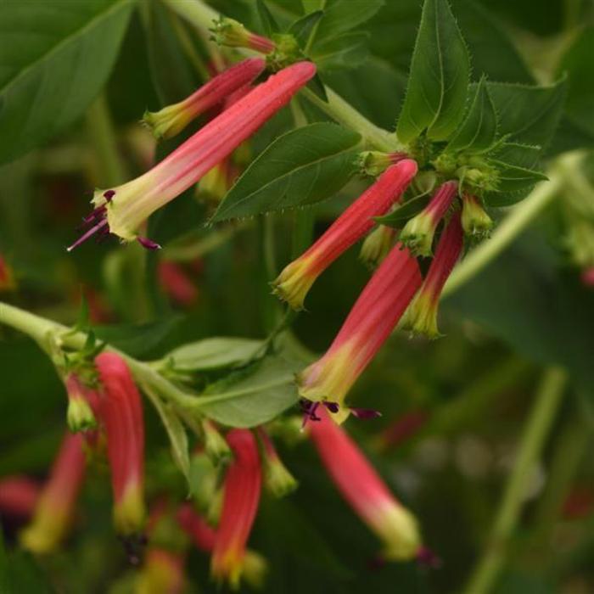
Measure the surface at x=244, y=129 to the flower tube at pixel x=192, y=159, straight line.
0.7 cm
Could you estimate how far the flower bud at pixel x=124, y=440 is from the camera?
24.5 cm
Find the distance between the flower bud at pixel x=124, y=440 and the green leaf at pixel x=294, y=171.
4.2 cm
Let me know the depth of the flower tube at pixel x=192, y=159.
22.7 cm
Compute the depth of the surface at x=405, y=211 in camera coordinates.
22.2 cm
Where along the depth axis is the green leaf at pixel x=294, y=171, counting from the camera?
22.3 cm
